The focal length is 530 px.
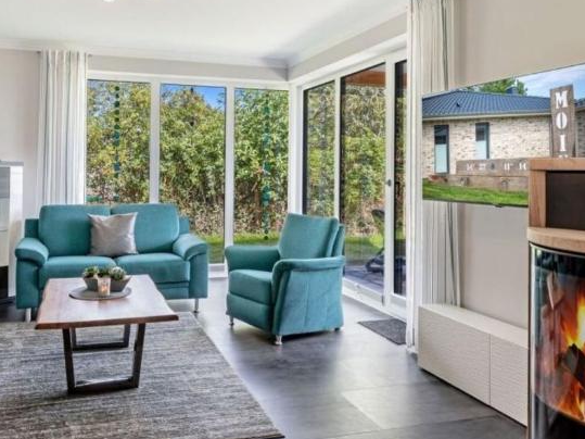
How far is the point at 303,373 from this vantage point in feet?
11.5

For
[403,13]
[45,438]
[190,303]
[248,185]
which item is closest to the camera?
[45,438]

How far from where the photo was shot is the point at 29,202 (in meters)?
5.18

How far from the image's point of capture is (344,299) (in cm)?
558

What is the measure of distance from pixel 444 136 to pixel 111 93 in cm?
380

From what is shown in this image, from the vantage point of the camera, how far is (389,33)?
4335 millimetres

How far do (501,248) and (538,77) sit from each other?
106 cm

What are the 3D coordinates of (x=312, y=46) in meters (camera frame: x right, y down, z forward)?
(0.19, -1.82, 5.49)

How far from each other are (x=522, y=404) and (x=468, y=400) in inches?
13.9

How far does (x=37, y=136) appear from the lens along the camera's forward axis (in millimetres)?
5140

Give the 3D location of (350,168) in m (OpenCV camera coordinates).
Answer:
(0.56, -0.53, 5.49)

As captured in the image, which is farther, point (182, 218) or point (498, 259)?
point (182, 218)

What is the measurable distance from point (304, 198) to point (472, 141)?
338 cm

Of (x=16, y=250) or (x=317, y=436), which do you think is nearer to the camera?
(x=317, y=436)

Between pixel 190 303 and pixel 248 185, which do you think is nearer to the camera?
pixel 190 303

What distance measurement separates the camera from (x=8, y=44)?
193 inches

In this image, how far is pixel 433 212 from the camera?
3.71m

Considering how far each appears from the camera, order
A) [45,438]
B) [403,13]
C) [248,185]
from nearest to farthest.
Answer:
[45,438]
[403,13]
[248,185]

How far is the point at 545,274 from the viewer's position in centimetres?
182

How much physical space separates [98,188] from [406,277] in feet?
11.0

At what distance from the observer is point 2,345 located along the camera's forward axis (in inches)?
144

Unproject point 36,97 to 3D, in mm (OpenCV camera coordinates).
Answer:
(-2654, -1257, 5116)

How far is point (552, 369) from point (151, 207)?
4.21 m
